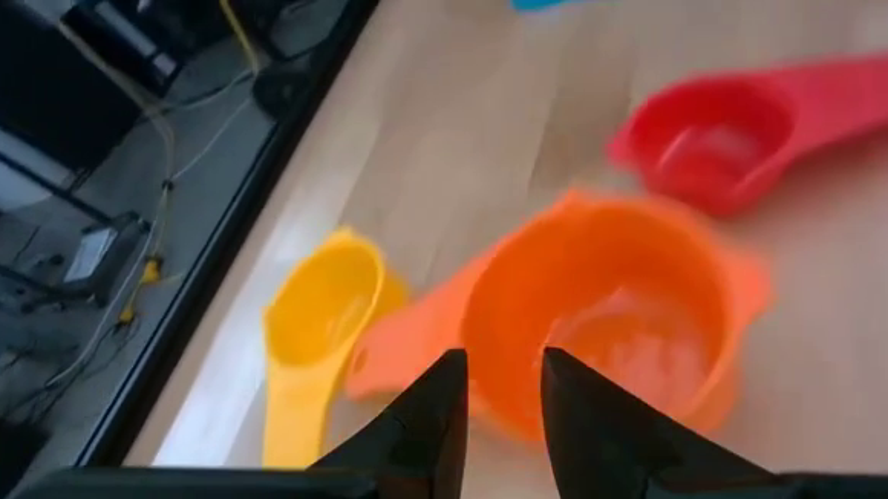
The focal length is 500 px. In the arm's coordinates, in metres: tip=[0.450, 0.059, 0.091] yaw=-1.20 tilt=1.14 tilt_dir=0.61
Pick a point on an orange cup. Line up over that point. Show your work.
Orange cup: pixel (605, 331)
Where the gripper would land: (604, 491)
Gap right in the picture ≈ 0.014 m
Gap up in the picture ≈ 0.053 m
Picture right, in the arm's axes = (cos(yaw), sin(yaw)) = (cos(-1.20), sin(-1.20)) = (0.362, -0.932)
Picture up, in the arm's axes = (-sin(yaw), cos(yaw)) = (0.932, 0.362)
Move = gap right × picture right + gap up × picture up = 0.014 × (0.362, -0.932) + 0.053 × (0.932, 0.362) = (0.054, 0.006) m
Goal = tip + move = (0.450, 0.059) + (0.054, 0.006) = (0.504, 0.065) m
Distance to move = √(0.054² + 0.006²) = 0.054 m
Already lined up (within 0.02 m)? 0.054 ≥ 0.02, so no
